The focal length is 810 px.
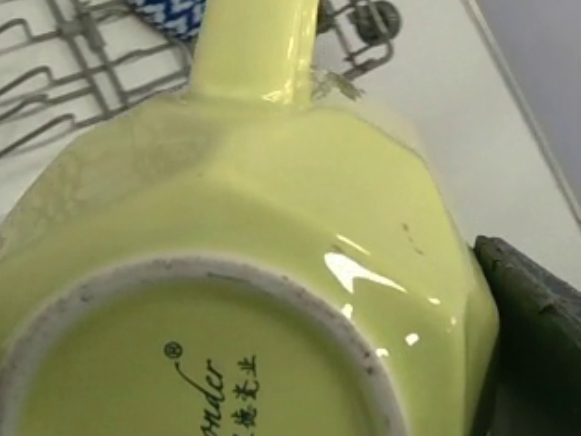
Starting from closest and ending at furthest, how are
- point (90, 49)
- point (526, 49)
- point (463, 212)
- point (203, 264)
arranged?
point (203, 264), point (90, 49), point (463, 212), point (526, 49)

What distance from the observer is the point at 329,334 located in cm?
8.3

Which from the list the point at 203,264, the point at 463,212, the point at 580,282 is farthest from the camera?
the point at 580,282

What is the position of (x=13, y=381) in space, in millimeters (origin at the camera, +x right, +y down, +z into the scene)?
(-29, 17, 86)

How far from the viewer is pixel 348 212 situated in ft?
0.299

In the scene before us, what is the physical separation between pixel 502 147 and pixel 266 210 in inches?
27.11

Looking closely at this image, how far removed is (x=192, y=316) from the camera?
8.4 centimetres

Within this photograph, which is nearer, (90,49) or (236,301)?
(236,301)

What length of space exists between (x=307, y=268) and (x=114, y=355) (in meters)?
0.023

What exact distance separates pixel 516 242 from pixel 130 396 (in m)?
0.665

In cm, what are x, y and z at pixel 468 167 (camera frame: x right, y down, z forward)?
(15.5, -4.4, 70.1)

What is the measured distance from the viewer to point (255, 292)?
0.082 meters

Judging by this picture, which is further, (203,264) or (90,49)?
(90,49)

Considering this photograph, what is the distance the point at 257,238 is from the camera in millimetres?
83

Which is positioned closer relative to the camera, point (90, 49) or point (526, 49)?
point (90, 49)

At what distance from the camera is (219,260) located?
0.082m

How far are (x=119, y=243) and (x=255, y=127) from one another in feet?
0.079

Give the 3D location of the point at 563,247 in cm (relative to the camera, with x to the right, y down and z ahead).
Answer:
(25.5, 2.7, 75.9)

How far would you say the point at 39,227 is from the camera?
92 mm

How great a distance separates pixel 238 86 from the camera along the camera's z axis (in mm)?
108

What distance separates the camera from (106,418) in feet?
0.289

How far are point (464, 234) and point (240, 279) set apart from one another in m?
0.612
